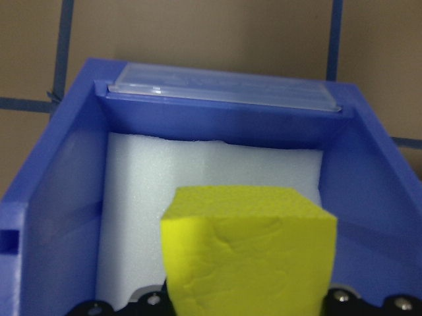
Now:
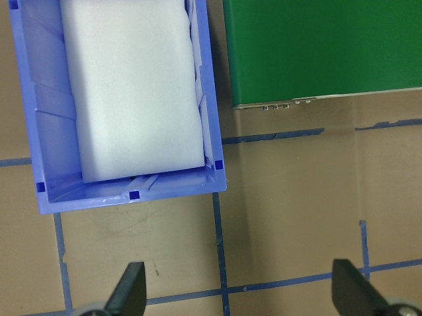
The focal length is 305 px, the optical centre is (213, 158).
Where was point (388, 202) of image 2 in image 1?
out of view
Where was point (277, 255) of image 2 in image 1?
out of view
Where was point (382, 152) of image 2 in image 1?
out of view
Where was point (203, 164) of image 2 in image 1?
out of view
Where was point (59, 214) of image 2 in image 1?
out of view
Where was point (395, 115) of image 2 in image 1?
out of view
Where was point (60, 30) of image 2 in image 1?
[100, 198]
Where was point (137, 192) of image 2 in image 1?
out of view
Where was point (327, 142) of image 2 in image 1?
out of view
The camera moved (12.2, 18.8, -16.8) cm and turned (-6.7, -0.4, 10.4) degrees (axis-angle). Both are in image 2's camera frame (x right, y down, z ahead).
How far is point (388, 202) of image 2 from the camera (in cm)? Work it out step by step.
Match in image 1: out of view, so can't triangulate
Depth by eye ≈ 50.4 cm
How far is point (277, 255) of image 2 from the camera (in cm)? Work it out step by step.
Match in image 1: out of view, so can't triangulate
Depth by eye ≈ 49.4 cm
